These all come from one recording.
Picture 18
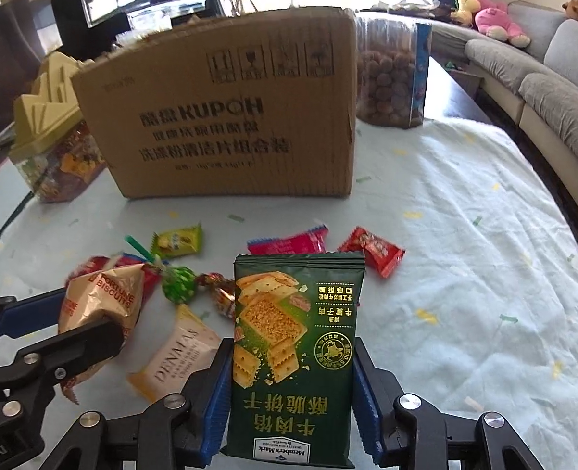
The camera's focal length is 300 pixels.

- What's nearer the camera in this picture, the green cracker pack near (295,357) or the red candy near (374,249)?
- the green cracker pack
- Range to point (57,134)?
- 25.7 cm
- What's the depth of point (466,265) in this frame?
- 18.8 cm
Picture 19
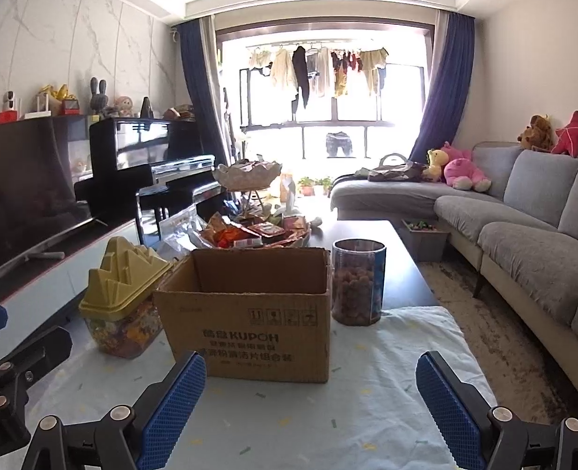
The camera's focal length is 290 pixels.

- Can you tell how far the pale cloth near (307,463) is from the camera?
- 24.0 cm
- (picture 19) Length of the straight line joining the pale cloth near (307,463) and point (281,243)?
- 45.4 cm
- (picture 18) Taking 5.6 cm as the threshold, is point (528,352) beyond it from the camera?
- yes
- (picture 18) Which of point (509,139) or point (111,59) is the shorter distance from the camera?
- point (111,59)
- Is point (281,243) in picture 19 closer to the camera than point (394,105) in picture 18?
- no
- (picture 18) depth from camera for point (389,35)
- 26.0 cm
